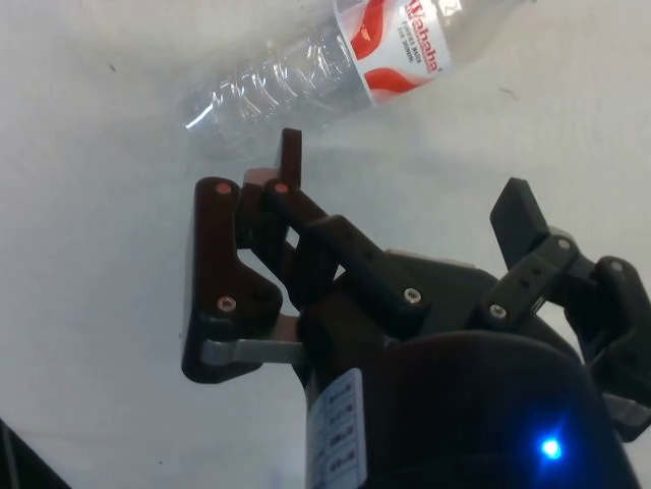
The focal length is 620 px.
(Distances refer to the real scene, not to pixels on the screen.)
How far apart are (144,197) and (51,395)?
26.2 cm

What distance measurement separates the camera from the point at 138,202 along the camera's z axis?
461 millimetres

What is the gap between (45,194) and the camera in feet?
1.49

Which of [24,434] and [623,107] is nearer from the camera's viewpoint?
[623,107]

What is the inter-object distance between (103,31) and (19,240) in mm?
189

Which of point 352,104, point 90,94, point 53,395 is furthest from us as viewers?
point 53,395

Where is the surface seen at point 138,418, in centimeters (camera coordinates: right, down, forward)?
(-19.0, 16.3, 62.6)

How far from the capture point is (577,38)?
1.293ft

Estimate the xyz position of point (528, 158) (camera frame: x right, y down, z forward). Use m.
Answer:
(0.145, -0.070, 0.448)

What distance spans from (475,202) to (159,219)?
241 mm

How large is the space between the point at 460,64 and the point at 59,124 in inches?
10.58

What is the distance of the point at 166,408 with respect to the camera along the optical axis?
618mm

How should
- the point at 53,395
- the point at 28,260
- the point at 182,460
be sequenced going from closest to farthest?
the point at 28,260
the point at 53,395
the point at 182,460

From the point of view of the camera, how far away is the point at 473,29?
0.39m

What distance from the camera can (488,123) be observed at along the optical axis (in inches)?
16.89

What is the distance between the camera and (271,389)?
1.985 feet

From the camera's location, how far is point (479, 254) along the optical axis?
0.50 metres

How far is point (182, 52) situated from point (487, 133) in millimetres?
212

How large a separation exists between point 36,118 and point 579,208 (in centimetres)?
39.5

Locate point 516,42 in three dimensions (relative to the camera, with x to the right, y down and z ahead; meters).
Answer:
(0.119, -0.135, 0.394)

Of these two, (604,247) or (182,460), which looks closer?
(604,247)

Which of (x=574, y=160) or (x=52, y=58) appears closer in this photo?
(x=52, y=58)

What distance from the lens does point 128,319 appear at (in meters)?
0.54
